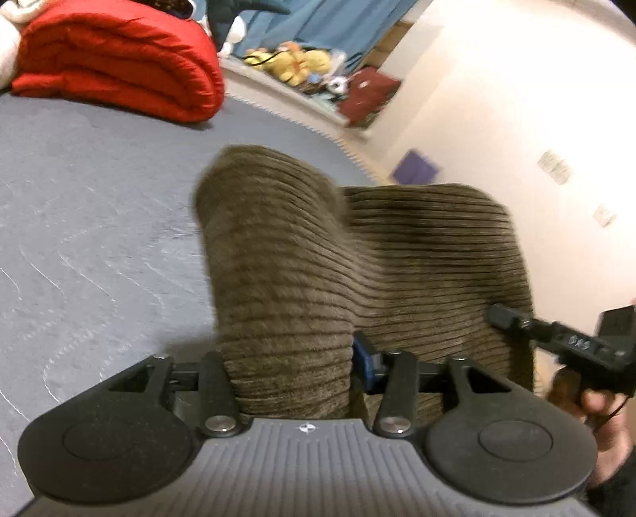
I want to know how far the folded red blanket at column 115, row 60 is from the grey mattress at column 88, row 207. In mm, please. about 399 millimeters
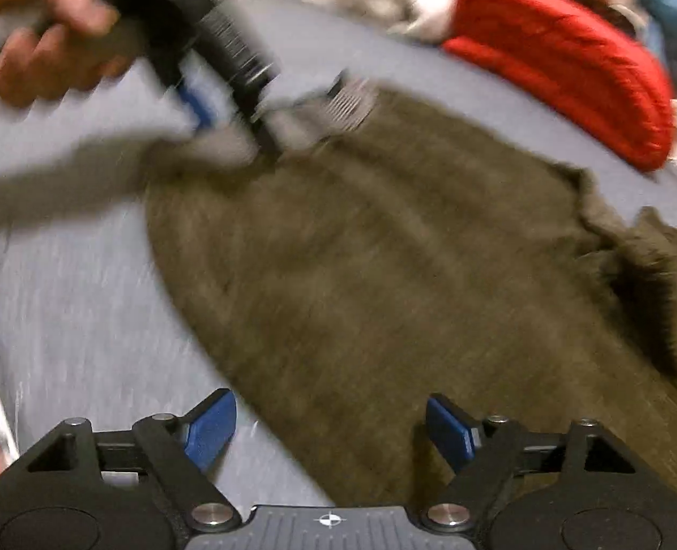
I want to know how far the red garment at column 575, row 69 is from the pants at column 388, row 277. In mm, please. about 743 millimeters
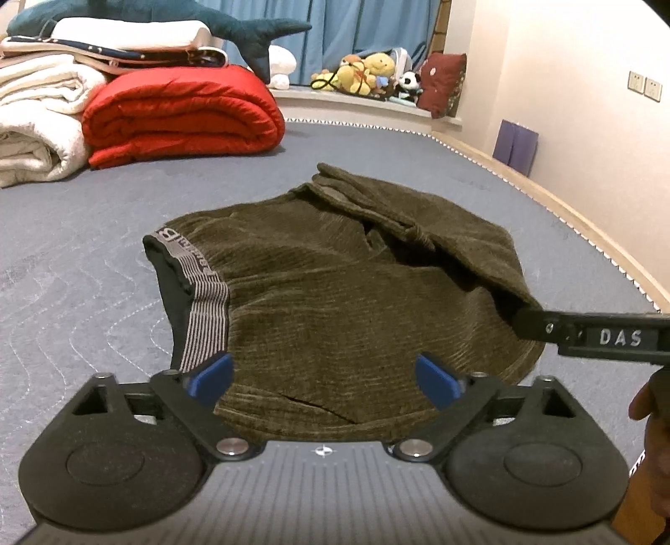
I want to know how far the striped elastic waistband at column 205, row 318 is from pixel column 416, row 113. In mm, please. about 1430 millimeters
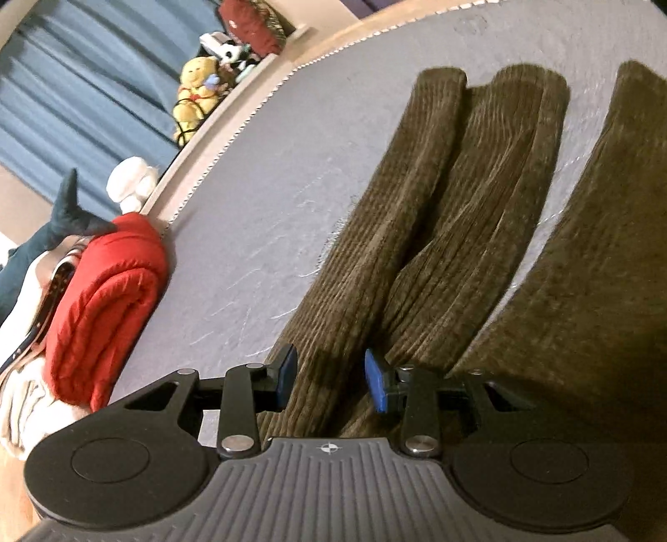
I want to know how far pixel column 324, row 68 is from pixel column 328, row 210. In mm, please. about 679 millimeters
